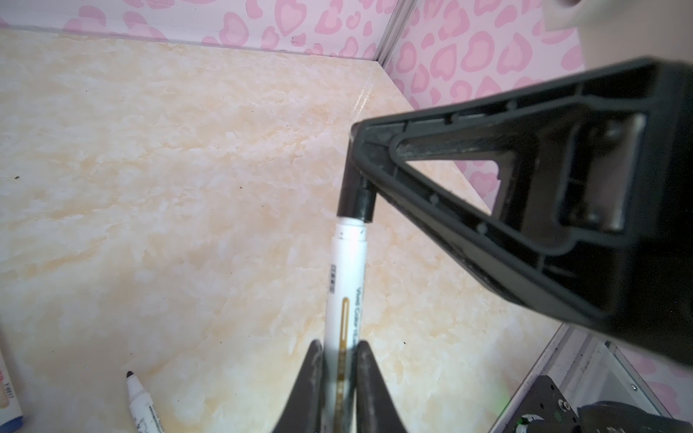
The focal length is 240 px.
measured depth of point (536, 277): 6 cm
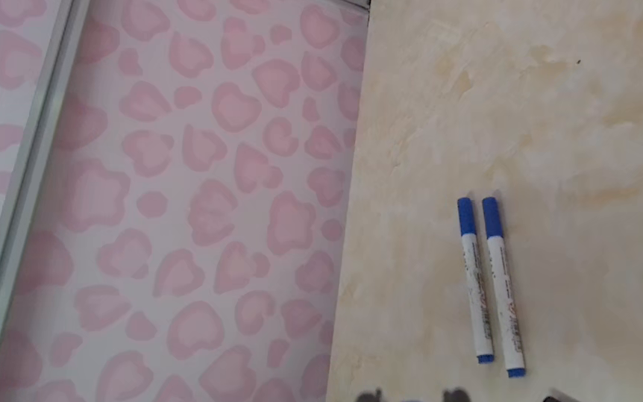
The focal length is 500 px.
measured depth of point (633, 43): 31 cm
